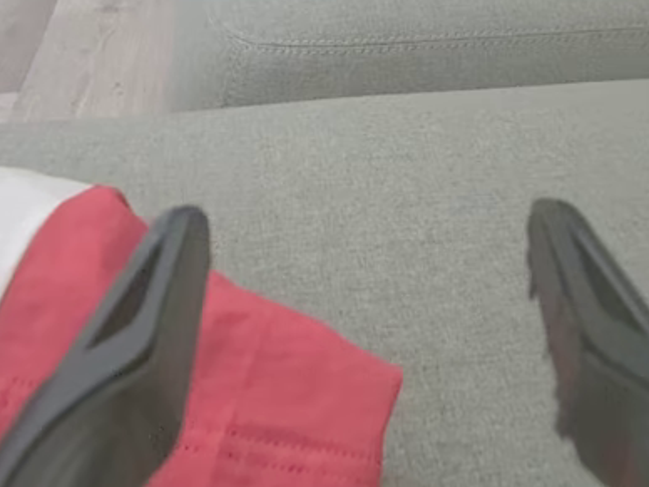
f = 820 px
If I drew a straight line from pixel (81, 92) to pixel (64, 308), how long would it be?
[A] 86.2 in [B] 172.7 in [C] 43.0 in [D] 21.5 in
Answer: [C] 43.0 in
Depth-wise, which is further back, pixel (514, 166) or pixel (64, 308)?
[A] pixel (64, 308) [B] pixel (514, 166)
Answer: [B] pixel (514, 166)
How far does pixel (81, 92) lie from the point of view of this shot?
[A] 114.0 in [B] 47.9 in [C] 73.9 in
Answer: [B] 47.9 in
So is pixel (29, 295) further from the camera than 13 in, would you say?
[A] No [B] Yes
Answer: [A] No
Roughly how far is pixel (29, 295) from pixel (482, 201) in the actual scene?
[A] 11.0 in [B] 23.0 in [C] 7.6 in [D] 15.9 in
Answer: [C] 7.6 in
